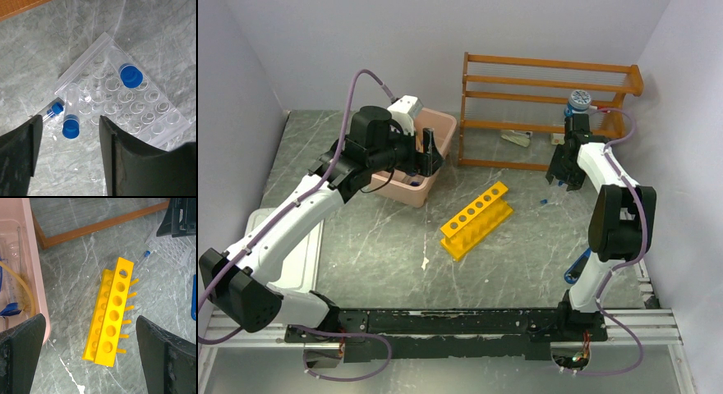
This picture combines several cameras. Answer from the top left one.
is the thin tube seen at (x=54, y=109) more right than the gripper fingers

nope

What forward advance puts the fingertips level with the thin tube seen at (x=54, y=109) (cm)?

about 4.4 cm

